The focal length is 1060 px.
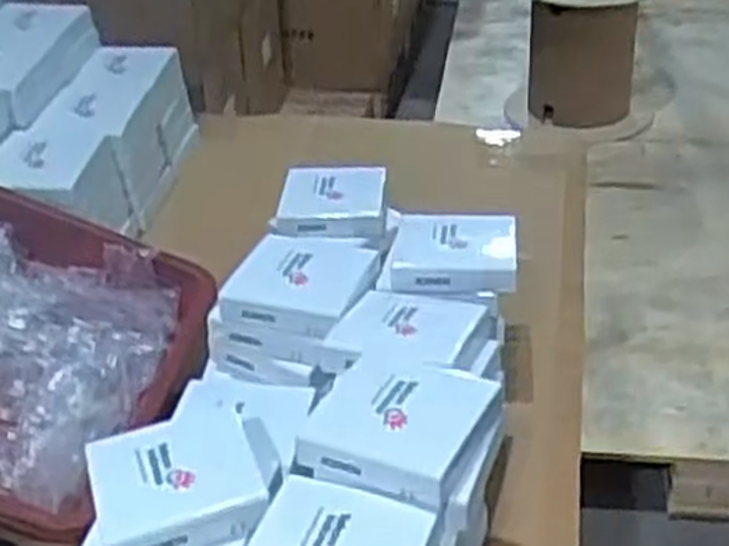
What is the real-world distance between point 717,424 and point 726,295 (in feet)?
1.16

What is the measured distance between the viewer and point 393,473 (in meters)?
0.53

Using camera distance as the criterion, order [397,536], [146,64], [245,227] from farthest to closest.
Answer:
[245,227] → [146,64] → [397,536]

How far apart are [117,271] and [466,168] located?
0.41m

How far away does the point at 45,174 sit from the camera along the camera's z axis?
80.7cm

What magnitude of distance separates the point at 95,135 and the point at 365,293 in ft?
0.92

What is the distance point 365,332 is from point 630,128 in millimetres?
1725

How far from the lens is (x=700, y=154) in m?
2.19

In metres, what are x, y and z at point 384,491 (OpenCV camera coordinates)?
(0.010, 0.111, 0.539)

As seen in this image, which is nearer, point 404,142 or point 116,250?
point 116,250

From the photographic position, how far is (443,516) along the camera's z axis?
0.54 metres

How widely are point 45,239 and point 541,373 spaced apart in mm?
382

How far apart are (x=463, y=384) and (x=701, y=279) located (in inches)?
57.06

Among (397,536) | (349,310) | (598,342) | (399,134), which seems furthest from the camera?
(598,342)

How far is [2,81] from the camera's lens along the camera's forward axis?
33.58 inches

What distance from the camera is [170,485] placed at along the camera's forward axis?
21.93 inches

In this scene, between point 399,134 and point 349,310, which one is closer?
point 349,310

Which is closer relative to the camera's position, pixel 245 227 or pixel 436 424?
pixel 436 424

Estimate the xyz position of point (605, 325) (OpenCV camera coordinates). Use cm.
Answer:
(40.9, 8.9, 177.5)

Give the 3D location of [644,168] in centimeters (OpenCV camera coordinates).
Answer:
(57.5, -21.4, 213.4)

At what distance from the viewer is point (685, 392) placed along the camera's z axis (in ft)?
5.43

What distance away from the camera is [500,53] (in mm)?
2442

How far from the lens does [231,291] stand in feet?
2.23
